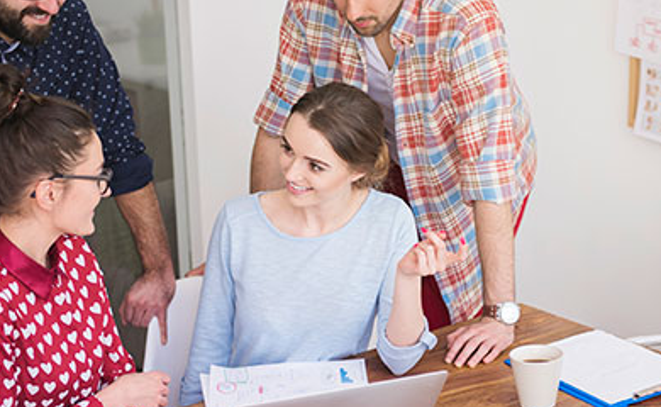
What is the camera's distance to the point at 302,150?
222 cm

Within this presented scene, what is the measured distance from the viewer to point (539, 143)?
4078mm

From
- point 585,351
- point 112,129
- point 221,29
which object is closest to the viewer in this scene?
point 585,351

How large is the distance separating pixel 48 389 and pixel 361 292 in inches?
24.4

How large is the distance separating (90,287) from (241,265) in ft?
1.03

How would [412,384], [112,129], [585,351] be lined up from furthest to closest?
[112,129], [585,351], [412,384]

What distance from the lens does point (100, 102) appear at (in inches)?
103

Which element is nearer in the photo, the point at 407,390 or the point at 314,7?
the point at 407,390

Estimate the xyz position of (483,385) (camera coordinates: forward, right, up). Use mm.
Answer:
(2080, 267, -317)

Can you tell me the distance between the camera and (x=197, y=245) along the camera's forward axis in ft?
12.5

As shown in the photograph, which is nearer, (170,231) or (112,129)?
(112,129)

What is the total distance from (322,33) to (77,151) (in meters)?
0.85

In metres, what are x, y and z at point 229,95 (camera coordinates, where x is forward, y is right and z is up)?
(3.68, -0.31, 0.33)

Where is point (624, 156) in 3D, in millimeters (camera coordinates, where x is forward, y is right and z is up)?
(3790, 933, 148)

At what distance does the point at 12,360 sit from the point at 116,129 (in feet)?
2.89

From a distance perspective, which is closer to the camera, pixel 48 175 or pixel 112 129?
pixel 48 175

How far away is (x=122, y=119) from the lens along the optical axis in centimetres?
266

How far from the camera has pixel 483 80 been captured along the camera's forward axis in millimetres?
2432

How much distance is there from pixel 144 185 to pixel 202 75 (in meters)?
0.99

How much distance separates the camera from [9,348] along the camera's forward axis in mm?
1840

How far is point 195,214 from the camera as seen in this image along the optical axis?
3789mm

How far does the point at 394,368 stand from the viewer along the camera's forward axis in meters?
2.12

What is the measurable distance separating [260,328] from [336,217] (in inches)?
10.0
